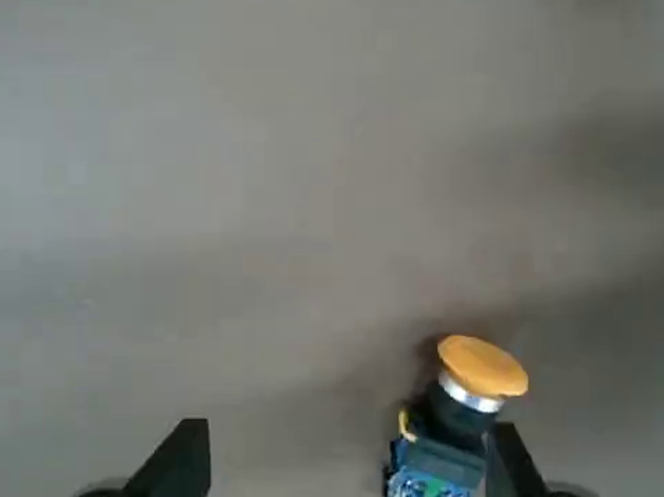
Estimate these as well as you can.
Input: Pick the farther one: the bottle at [453, 433] or the spot at [332, 482].
Output: The spot at [332, 482] is further away.
Input: What's the camera's distance to the spot at [518, 6]?
Output: About 0.197 meters.
Input: In this picture, how far from the camera is the spot at [53, 6]?
Output: It's 0.211 meters away.
